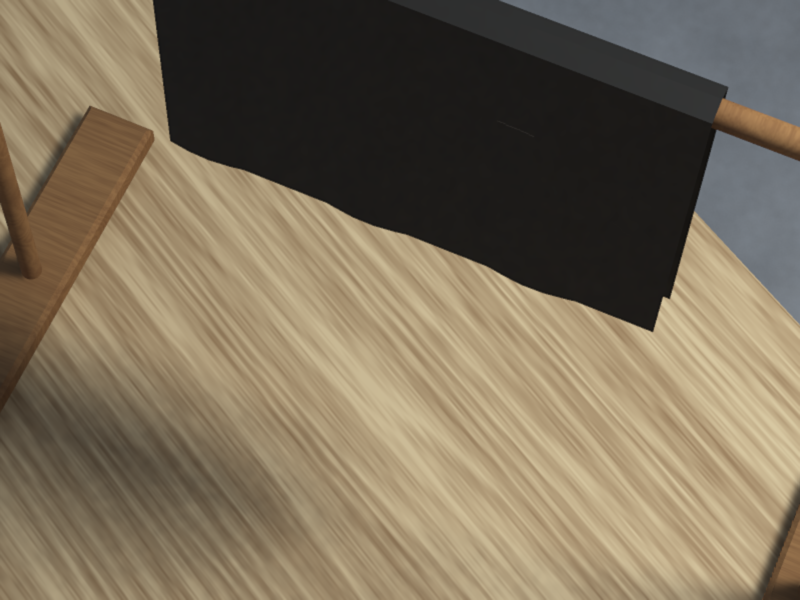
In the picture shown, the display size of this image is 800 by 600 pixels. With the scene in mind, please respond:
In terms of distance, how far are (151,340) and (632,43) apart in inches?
41.80

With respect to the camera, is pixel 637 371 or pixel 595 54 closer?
pixel 595 54

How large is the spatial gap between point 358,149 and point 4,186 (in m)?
0.207

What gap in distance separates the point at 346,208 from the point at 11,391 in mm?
237

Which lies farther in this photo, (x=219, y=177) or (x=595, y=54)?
(x=219, y=177)

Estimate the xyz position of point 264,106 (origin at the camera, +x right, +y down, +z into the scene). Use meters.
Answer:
(-0.042, -0.059, 0.689)

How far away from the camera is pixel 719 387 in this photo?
2.983ft

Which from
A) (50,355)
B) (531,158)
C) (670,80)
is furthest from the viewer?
(50,355)

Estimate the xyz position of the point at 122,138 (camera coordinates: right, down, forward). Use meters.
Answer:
(-0.116, -0.068, 0.942)

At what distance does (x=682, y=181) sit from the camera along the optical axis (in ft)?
2.052

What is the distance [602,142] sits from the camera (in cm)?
62.6

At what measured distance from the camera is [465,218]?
695 millimetres

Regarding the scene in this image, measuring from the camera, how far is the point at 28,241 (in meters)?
0.885

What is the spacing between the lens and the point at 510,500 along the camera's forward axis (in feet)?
2.909

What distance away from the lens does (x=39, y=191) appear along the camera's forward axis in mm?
932

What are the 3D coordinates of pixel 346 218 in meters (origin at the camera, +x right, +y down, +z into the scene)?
(-0.022, -0.034, 0.940)

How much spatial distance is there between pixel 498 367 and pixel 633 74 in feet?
1.068

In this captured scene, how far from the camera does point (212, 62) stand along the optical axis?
67.8 cm

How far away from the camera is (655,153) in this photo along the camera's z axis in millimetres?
619

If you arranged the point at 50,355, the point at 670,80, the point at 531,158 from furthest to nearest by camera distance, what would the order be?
the point at 50,355 > the point at 531,158 > the point at 670,80

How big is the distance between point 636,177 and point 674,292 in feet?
0.982

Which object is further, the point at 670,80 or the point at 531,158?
the point at 531,158
